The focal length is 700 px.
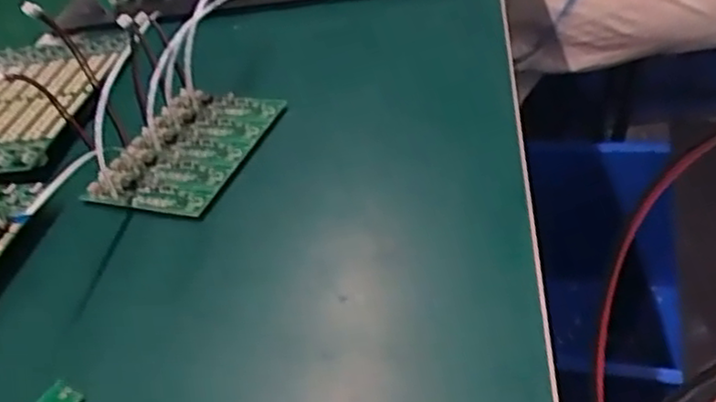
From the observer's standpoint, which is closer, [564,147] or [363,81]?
[363,81]

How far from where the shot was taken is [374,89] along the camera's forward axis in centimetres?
46.4

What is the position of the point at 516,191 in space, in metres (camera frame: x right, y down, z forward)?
(0.082, -0.005, 0.364)

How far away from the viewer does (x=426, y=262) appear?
32.6cm

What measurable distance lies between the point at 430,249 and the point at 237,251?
9.7 centimetres

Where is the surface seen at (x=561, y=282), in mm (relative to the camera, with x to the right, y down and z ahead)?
(329, 132, 1137)

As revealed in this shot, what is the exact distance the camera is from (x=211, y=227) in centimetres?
36.9

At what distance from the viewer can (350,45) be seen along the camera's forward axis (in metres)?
0.506

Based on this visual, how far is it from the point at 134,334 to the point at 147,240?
2.52 inches

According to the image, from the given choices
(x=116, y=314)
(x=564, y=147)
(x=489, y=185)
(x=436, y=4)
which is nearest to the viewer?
(x=116, y=314)

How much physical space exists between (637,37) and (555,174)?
225 mm

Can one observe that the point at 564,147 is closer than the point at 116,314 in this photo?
No

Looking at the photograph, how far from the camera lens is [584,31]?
0.948 meters

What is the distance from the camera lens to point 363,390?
275 millimetres

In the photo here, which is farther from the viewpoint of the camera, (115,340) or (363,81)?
(363,81)

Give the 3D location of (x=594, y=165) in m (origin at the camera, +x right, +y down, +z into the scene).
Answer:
(0.350, -0.052, 1.042)

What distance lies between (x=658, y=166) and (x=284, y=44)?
73.4cm

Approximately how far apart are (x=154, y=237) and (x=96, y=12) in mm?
310

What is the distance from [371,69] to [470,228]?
0.579 feet

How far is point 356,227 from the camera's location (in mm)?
351

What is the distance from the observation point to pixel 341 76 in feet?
1.578

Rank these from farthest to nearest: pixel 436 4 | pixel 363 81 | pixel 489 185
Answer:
1. pixel 436 4
2. pixel 363 81
3. pixel 489 185

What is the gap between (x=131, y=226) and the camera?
382 mm
